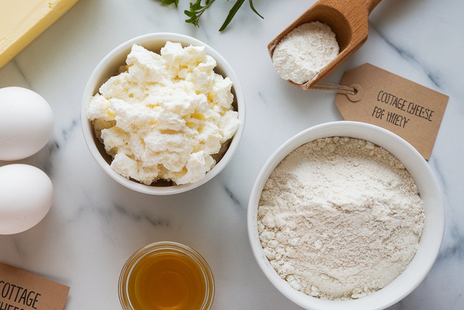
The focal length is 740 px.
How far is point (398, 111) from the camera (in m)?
0.572
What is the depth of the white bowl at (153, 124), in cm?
51.1
